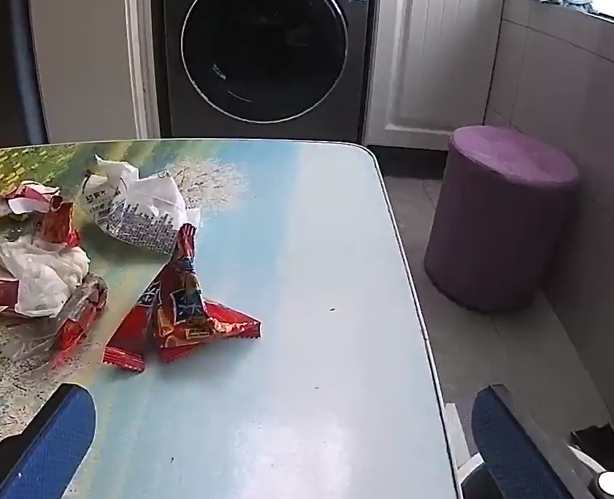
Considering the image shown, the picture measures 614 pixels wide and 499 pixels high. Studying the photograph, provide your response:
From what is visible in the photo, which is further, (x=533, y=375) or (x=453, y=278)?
(x=453, y=278)

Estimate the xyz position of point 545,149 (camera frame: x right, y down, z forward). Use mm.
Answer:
(569, -239, 943)

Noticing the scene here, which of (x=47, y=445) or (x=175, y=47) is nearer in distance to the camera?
(x=47, y=445)

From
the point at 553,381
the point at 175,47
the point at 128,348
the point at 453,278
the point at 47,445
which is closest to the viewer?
the point at 47,445

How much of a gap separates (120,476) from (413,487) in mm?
145

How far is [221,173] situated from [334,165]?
12.0 cm

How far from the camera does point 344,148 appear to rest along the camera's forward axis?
511 millimetres

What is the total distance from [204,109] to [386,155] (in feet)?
2.108

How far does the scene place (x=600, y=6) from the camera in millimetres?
902

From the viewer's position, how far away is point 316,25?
1174 mm

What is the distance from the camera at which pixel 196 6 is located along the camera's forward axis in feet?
3.684

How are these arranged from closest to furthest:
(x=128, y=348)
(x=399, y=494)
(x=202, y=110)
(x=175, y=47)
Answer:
(x=399, y=494), (x=128, y=348), (x=175, y=47), (x=202, y=110)

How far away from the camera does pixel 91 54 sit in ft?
3.655

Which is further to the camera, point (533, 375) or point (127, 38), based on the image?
point (127, 38)

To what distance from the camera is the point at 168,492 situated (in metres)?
0.185

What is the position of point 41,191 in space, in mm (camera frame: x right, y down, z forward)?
(-247, -56, 366)

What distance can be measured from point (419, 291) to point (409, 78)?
70.1cm

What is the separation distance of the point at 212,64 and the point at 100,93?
1.146ft

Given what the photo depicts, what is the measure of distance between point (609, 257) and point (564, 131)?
342 millimetres

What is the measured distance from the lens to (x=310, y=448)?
21.3cm

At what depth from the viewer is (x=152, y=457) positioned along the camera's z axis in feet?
0.655

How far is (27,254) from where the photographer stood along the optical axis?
256 millimetres

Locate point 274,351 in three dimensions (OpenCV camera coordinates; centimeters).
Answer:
(-1.9, 6.1, 26.5)
